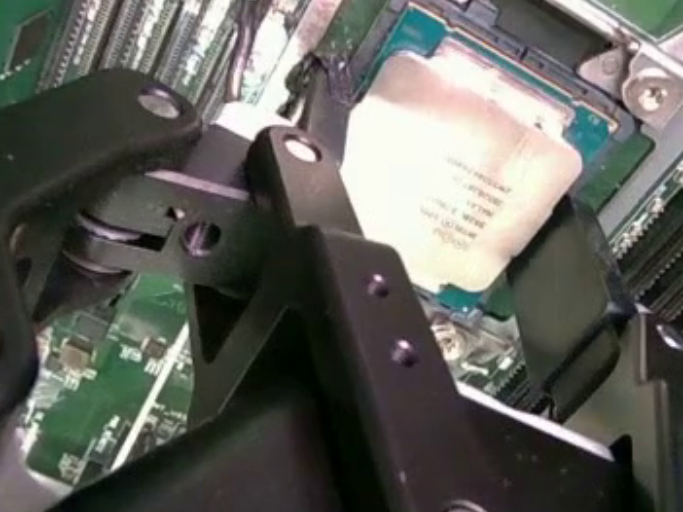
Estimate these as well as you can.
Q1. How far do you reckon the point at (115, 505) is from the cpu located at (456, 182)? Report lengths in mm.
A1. 98

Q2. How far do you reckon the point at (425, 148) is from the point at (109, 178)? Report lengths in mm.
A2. 64

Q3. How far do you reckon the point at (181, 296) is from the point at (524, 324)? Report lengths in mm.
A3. 81

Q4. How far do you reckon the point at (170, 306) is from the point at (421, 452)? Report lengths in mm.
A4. 125

